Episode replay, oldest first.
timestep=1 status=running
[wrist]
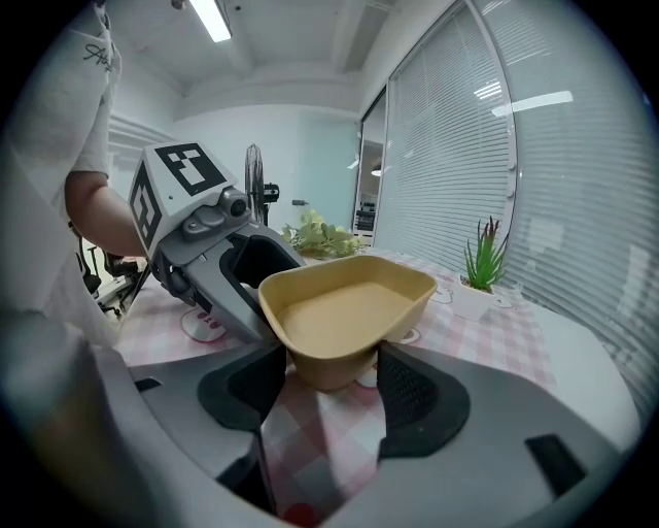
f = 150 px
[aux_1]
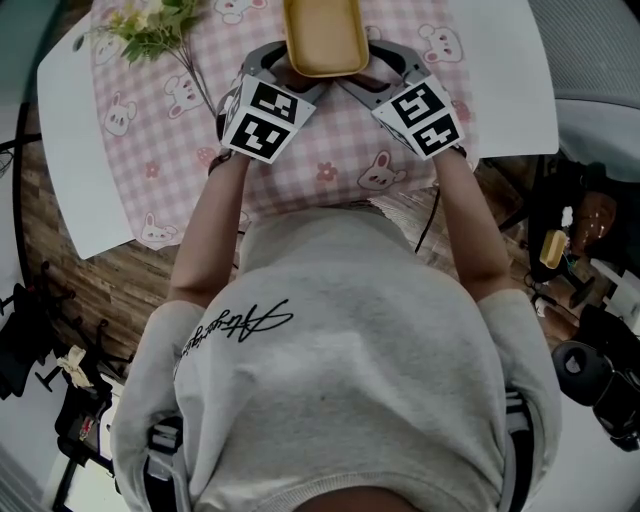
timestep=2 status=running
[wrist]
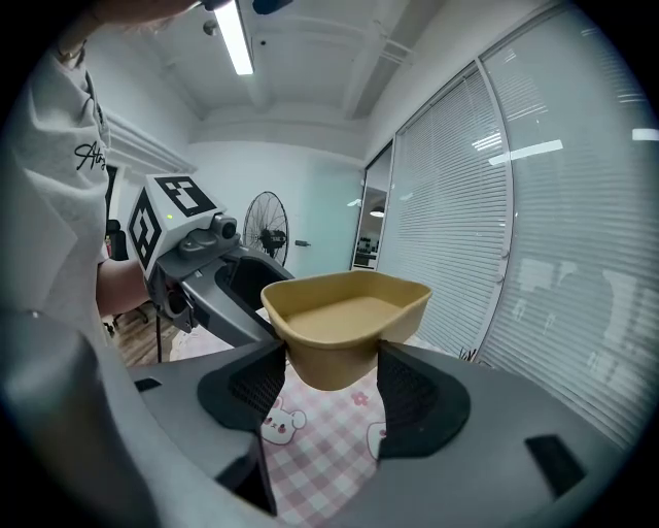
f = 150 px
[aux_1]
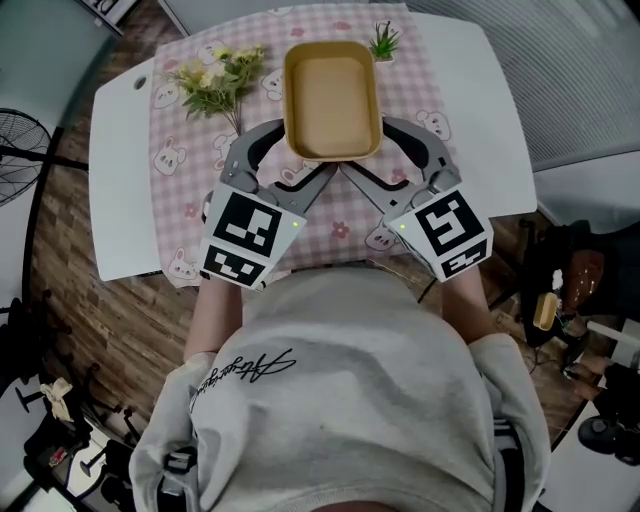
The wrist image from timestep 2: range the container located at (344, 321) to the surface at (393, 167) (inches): 65.8
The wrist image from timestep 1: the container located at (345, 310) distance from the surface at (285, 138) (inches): 95.4
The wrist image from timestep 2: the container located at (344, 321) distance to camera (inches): 6.3
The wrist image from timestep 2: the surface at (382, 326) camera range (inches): 3.5
